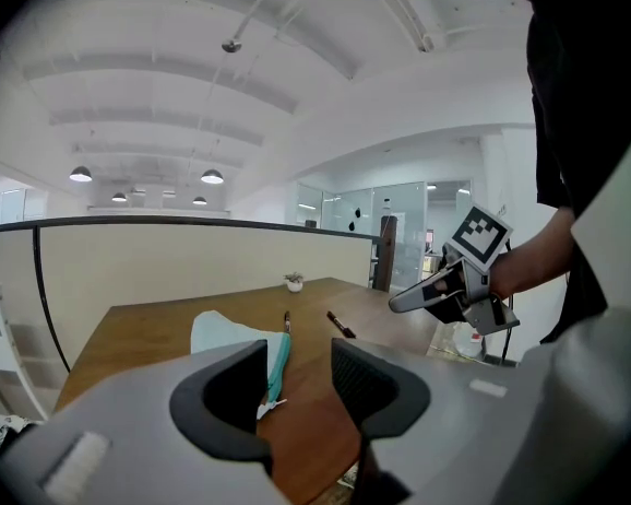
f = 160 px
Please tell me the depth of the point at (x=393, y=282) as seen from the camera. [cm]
Approx. 362 centimetres

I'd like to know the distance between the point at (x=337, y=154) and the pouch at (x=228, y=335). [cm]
Approx. 274 centimetres

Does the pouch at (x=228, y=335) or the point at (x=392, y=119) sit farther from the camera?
The point at (x=392, y=119)

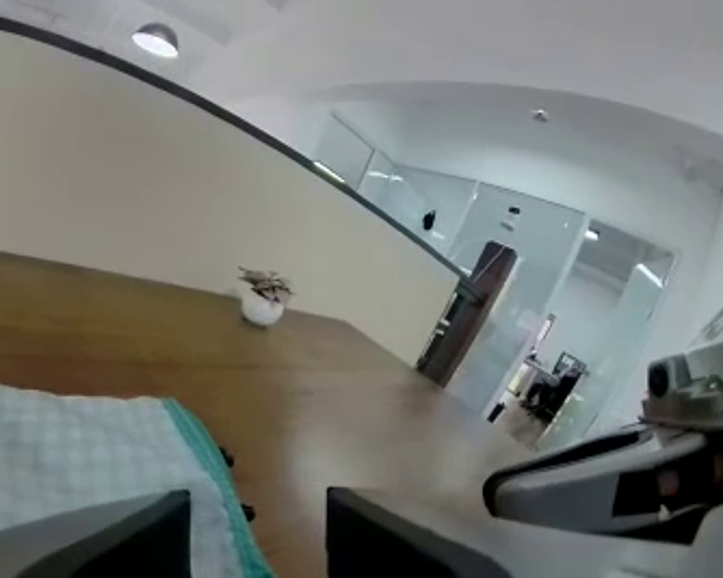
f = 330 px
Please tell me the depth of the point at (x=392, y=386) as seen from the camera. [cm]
Approx. 49 centimetres

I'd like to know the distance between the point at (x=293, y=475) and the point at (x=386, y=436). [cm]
Approx. 15 centimetres

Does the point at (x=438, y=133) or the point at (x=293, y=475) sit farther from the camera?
The point at (x=438, y=133)

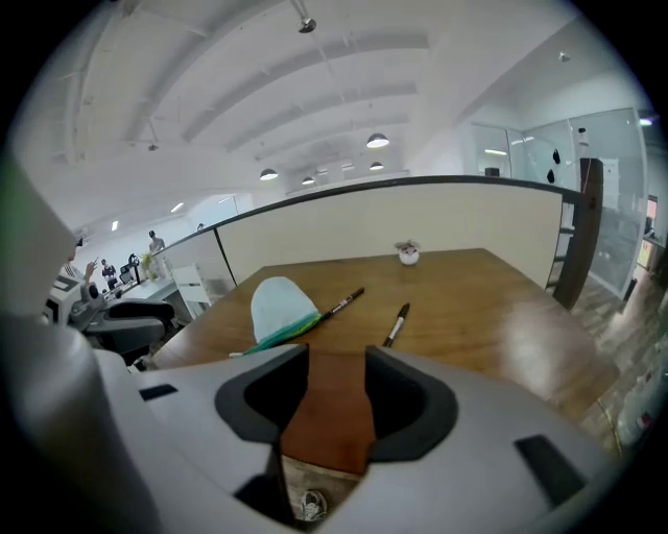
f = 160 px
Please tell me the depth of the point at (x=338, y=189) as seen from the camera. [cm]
Approx. 56 centimetres

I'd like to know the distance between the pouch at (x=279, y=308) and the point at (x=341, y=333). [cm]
Approx. 15 centimetres

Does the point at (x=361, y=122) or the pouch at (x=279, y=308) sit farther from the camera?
The point at (x=361, y=122)

